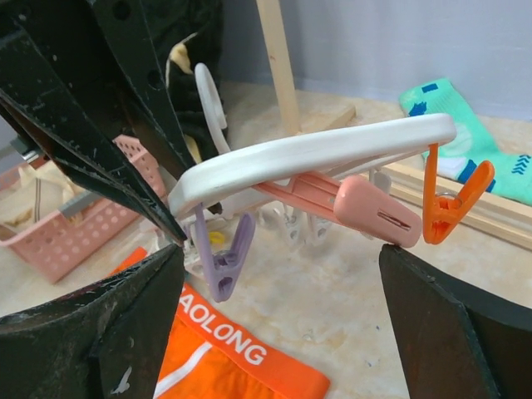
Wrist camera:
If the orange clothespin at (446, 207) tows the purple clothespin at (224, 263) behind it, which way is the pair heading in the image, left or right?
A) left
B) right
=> B
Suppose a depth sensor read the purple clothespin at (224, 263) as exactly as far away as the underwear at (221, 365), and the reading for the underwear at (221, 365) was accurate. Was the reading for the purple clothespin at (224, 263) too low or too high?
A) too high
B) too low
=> A
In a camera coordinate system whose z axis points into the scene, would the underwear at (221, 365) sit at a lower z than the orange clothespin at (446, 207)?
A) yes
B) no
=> B
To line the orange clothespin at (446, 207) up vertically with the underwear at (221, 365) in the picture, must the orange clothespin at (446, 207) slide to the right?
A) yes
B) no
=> B
